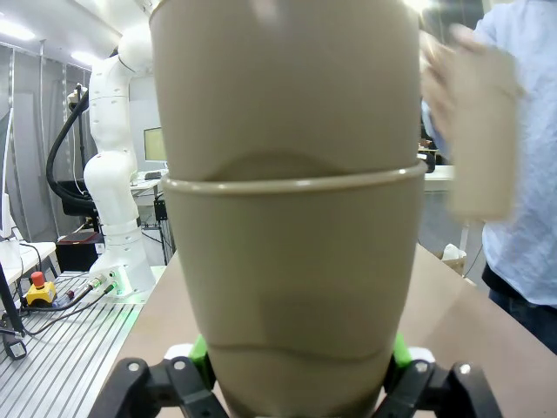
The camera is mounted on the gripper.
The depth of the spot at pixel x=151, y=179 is 255 cm.
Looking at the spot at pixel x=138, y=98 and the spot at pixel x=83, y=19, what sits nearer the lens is the spot at pixel x=83, y=19.
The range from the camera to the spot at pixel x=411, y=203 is 8 cm.
